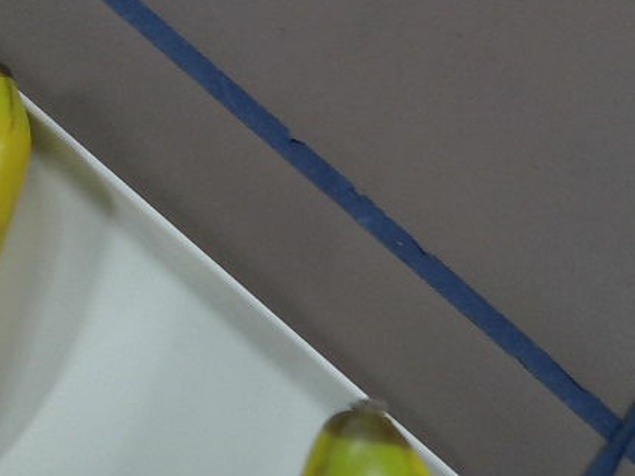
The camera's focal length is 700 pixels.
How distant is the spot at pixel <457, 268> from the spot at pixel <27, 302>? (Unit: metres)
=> 0.155 metres
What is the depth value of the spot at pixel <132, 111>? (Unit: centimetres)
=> 25.9 centimetres
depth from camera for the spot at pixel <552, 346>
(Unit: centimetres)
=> 26.4 centimetres
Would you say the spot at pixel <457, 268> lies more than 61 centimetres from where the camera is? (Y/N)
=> N
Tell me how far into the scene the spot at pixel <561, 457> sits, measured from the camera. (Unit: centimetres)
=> 25.7 centimetres
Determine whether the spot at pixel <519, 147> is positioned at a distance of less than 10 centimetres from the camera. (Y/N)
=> N
